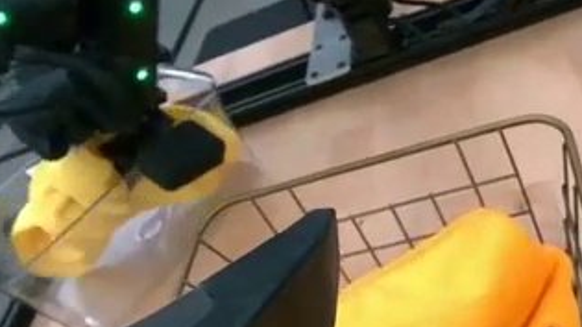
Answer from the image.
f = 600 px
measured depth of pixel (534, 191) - 427 mm
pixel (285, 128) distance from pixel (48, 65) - 274 mm
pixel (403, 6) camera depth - 683 mm
